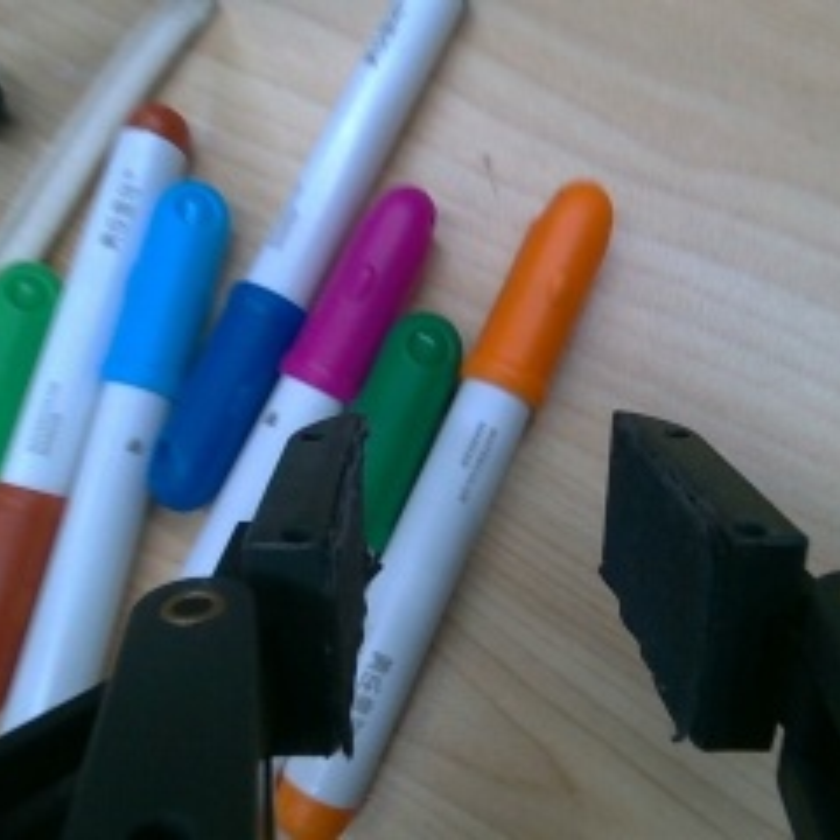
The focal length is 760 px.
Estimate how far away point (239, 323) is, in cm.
15.3
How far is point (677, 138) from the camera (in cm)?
16.6
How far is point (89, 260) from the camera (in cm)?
16.1
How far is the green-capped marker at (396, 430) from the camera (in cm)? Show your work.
Physical size: about 1.6 cm
Endpoints: (355, 412), (428, 445)
Size in pixels = sqrt((428 - 355)^2 + (445 - 412)^2) = 80 px
Distance = focal length * physical size / size in pixels = 760 * 1.6 / 80 = 15.2 cm
